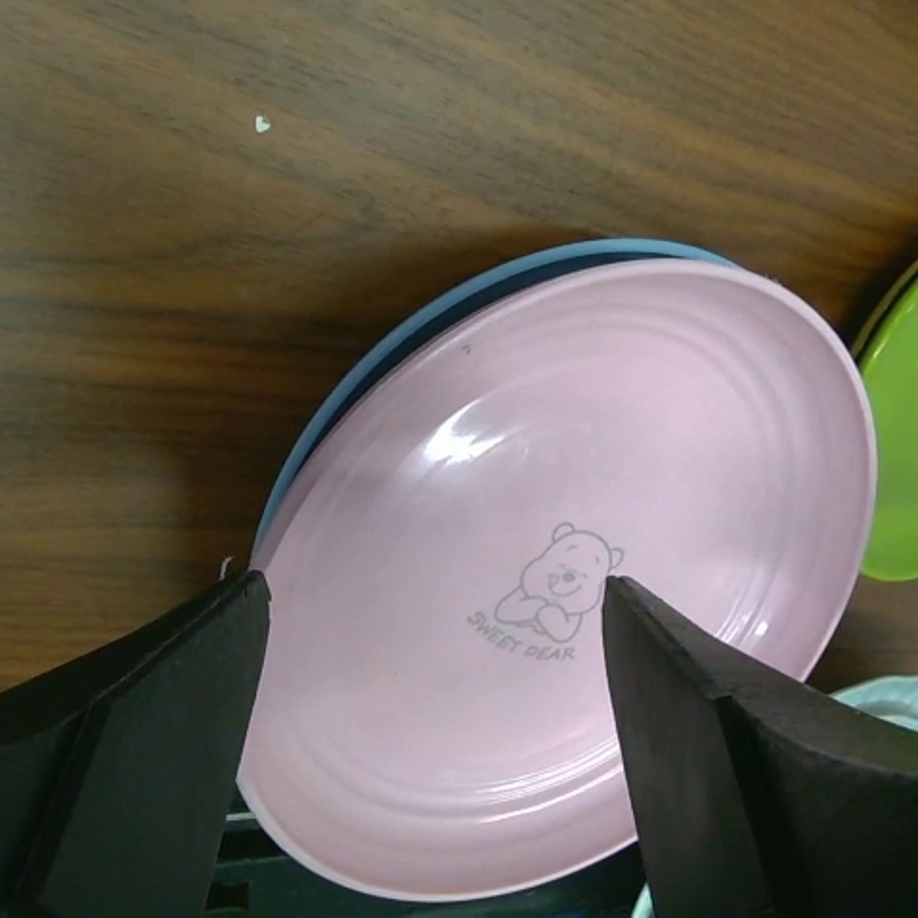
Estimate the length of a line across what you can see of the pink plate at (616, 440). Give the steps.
True size ≈ 18.4 cm
Edges: (262, 822), (808, 306)
Size in the image = sqrt((808 - 262)^2 + (822 - 306)^2) = 751 px
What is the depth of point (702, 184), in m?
0.220
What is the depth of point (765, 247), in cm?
23.9
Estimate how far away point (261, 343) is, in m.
0.188
